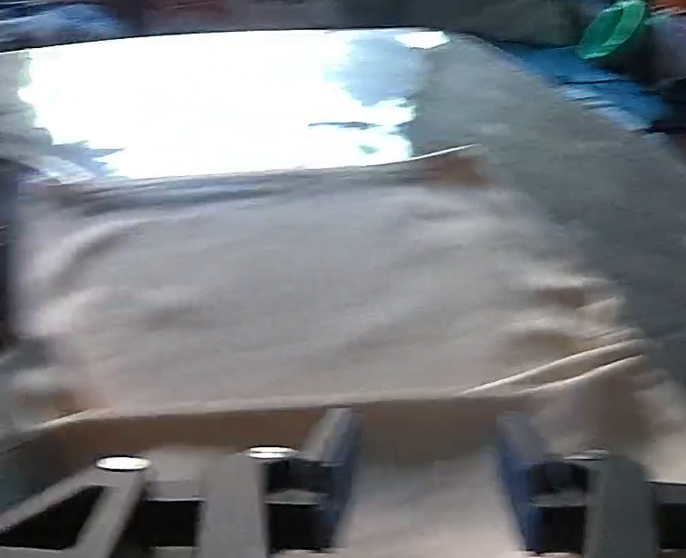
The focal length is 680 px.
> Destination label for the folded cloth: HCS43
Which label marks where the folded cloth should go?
The folded cloth should go to the place labelled HCS43.
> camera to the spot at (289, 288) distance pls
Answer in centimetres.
31.7 centimeters
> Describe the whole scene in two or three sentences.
A pale beige or pinkish cloth lies on a grey surface, with a few wrinkles and folds along its edges. Gripper fingers with dark blue inner pads reach in from the bottom, and a strong white glare covers part of the surface behind the cloth. The blurry background includes a bright green item and something blue in the upper right.
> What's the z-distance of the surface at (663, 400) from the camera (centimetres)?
27.1 centimeters
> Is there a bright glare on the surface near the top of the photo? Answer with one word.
Yes
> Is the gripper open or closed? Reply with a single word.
Open
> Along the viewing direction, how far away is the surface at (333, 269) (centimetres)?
33.3 centimeters
